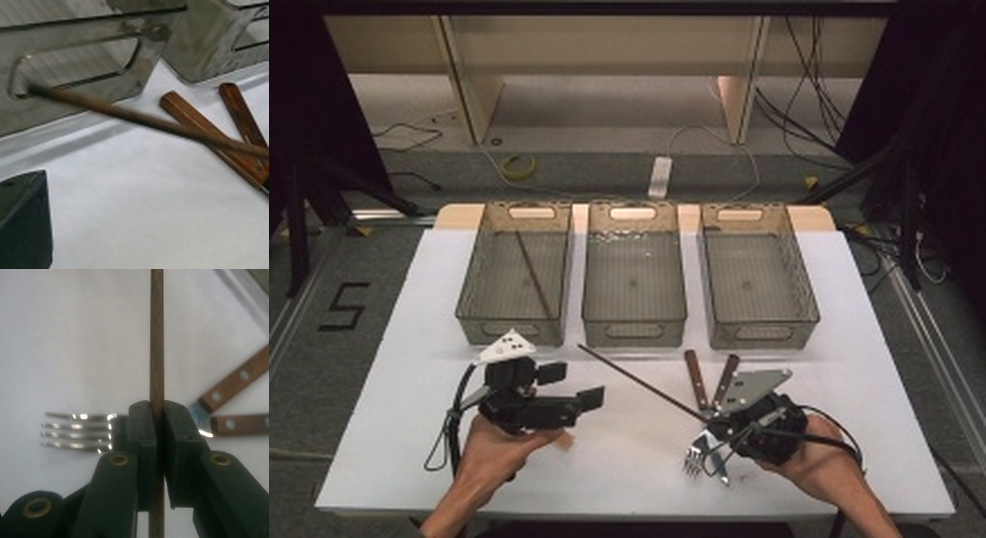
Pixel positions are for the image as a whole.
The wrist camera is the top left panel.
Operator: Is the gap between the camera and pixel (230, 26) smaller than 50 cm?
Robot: yes
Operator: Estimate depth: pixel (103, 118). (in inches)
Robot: ~10.6 in
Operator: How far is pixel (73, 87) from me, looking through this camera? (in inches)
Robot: ~9.1 in
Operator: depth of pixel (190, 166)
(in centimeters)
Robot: ~26.6 cm
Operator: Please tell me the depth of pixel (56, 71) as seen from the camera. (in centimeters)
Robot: ~27.8 cm
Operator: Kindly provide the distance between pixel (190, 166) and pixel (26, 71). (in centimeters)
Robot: ~12.6 cm
